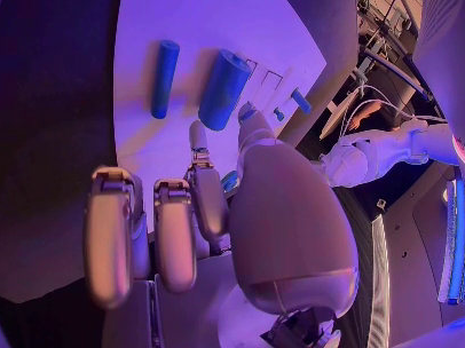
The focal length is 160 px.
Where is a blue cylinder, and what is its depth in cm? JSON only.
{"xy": [168, 50], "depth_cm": 8.8}
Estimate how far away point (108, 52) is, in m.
0.07
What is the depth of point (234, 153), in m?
0.31
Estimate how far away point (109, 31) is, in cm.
6.6
